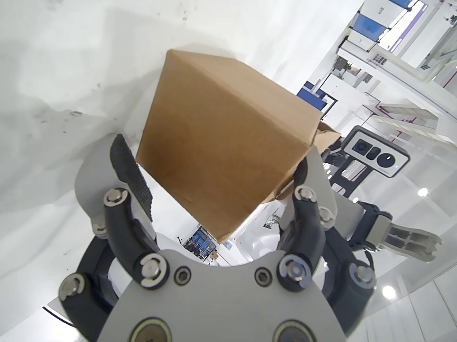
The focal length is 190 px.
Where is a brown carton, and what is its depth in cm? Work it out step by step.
Location: (224, 139)
Endpoints: (152, 101), (285, 185)
Apparent size = sqrt((285 - 152)**2 + (185 - 101)**2) = 157 px
Real size ~ 8.3 cm
Distance = focal length * real size / apparent size = 190 * 8.3 / 157 = 10.0 cm
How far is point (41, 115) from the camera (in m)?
0.07
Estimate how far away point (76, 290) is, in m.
0.06
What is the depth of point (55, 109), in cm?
6.8
